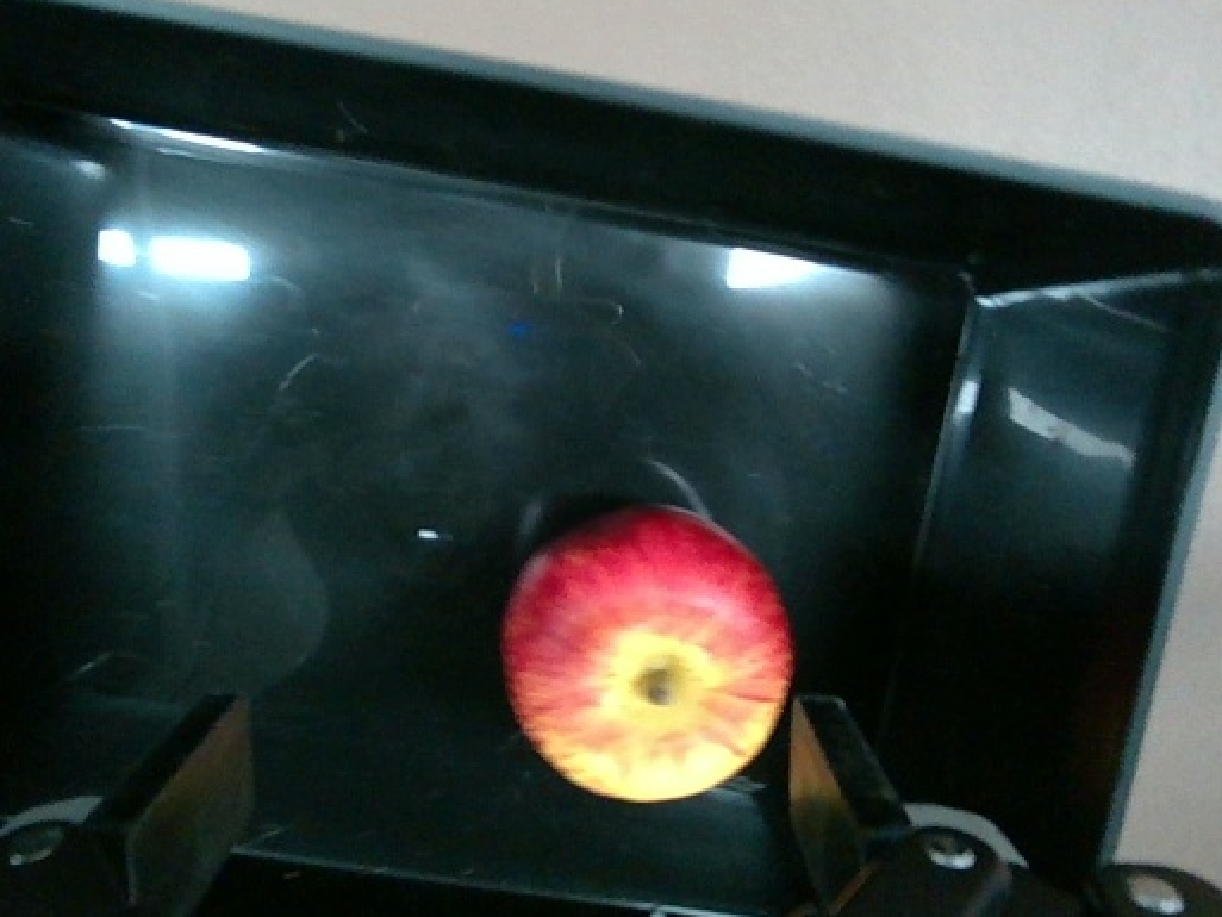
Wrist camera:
> How much is the width of the little red-yellow apple?
Probably around 7.2 cm.
> Report the depth value at the little red-yellow apple.
Somewhere near 22.3 cm.
